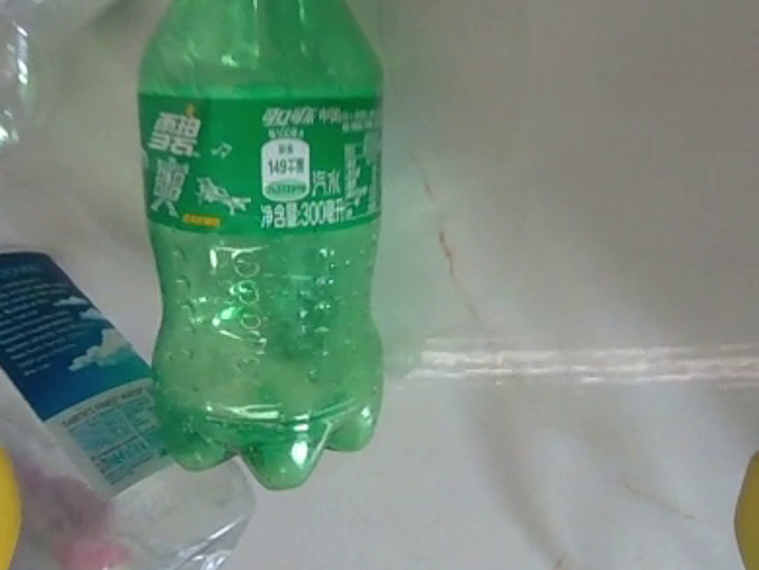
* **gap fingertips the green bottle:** 0.09 m.
